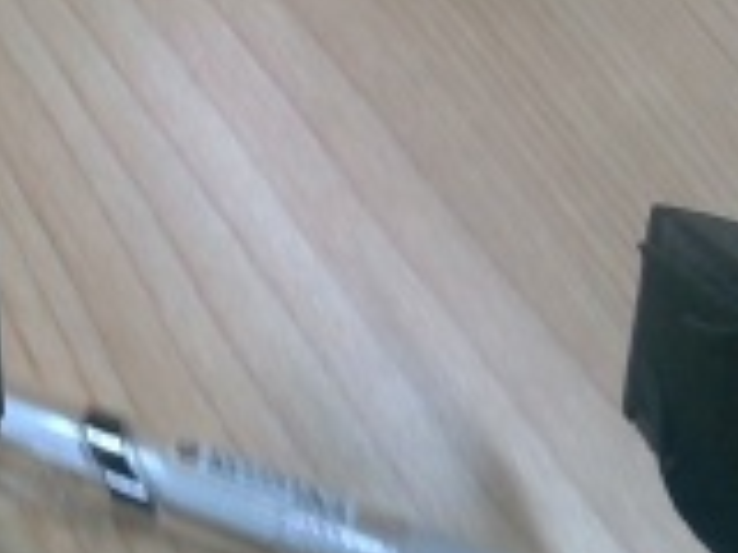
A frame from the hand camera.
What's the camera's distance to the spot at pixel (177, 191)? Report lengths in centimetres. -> I'd say 15.3 centimetres.
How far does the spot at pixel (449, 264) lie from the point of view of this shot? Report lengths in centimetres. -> Around 15.2 centimetres.
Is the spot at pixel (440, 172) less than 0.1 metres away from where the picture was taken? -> No
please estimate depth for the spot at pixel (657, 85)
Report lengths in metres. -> Its depth is about 0.169 metres.
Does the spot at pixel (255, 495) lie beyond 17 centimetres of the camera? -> No
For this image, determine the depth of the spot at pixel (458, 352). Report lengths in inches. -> Roughly 5.8 inches.
